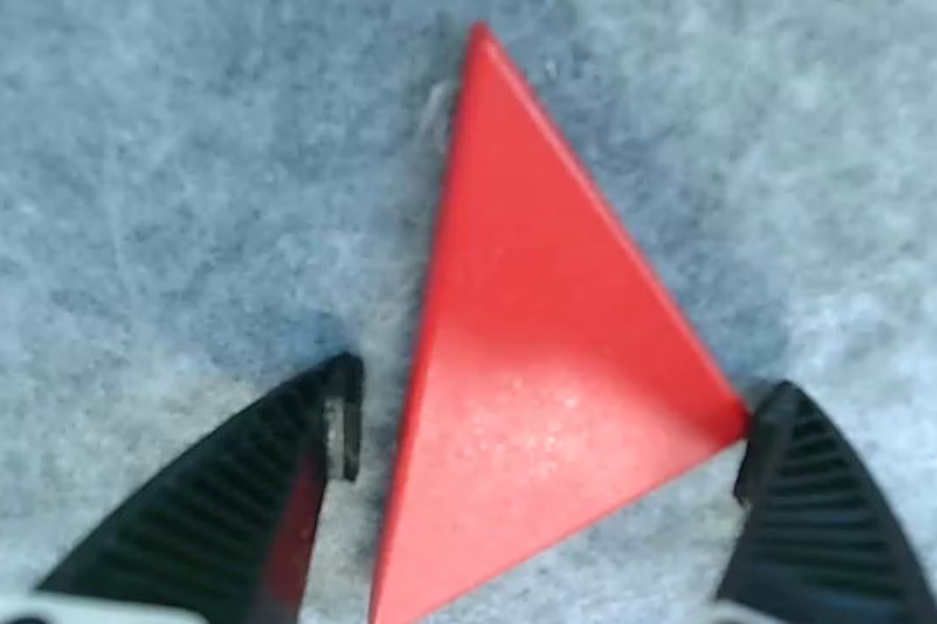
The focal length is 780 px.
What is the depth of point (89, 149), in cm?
10.4
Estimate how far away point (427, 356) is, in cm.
10.6
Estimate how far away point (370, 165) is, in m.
0.105
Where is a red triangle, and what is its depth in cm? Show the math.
Pixel: (566, 389)
Endpoints: (420, 330), (727, 384)
Size in the image = √((727 − 420)² + (384 − 330)²) = 312 px
Physical size ≈ 4.4 cm
Distance = focal length × physical size / size in the image = 780 × 4.4 / 312 = 11.0 cm
